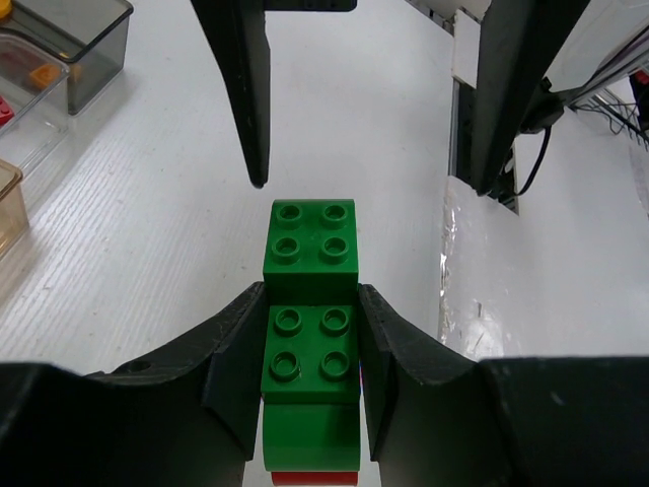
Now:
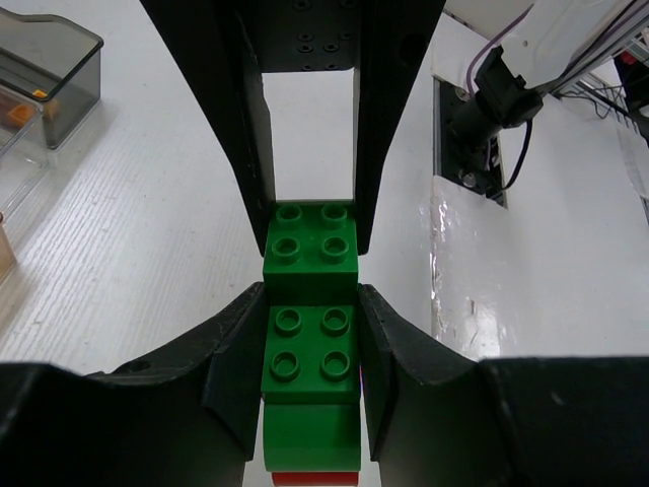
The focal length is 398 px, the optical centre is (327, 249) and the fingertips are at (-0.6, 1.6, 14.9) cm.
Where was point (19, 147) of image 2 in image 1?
[40, 109]
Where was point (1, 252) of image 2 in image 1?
[15, 213]
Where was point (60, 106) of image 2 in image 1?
[83, 71]
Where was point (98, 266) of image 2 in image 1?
[111, 236]
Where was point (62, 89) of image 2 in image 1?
[87, 54]
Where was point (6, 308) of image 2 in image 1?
[16, 272]
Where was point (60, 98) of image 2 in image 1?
[83, 64]
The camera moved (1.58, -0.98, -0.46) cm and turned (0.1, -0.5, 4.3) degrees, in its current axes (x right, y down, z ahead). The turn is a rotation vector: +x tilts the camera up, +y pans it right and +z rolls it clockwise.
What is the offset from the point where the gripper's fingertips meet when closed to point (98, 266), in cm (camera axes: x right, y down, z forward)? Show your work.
Same point in image 1: (111, 236)
Lens distortion: small
Without the rotation = (111, 236) rotated by (-0.1, 0.5, -4.3) degrees = (115, 253)
Parallax in x = 115 - 98 = 17 px
Pixels from centre = 115 - 327 = -212 px
Depth = (focal length * move right - pixels from centre * move ahead) / parallax = (398 * 1.58 - (-212) * (-0.46)) / 17 = (628.84 - 97.52) / 17 = 531.32 / 17 = 31.3 cm
Right of the camera ≈ -18.2 cm
Down from the camera ≈ 1.4 cm
From the fingertips = (right, down, depth) - fingertips = (-18.2, 1.4, 31.3) - (-0.6, 1.6, 14.9) = (-17.6, -0.2, 16.4) cm
Is that point where the fingertips would close? no
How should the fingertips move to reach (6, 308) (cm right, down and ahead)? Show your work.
Same point in image 1: (16, 272)
Lens distortion: small
Without the rotation = (16, 272) rotated by (-0.1, 0.5, -4.3) degrees = (24, 296)
Parallax in x = 24 - 6 = 18 px
Pixels from centre = 24 - 327 = -303 px
Depth = (focal length * move right - pixels from centre * move ahead) / parallax = (398 * 1.58 - (-303) * (-0.46)) / 18 = (628.84 - 139.38) / 18 = 489.46 / 18 = 27.2 cm
Right of the camera ≈ -22.2 cm
Down from the camera ≈ 4.1 cm
From the fingertips = (right, down, depth) - fingertips = (-22.2, 4.1, 27.2) - (-0.6, 1.6, 14.9) = (-21.6, 2.5, 12.3) cm
Is that point where the fingertips would close? no
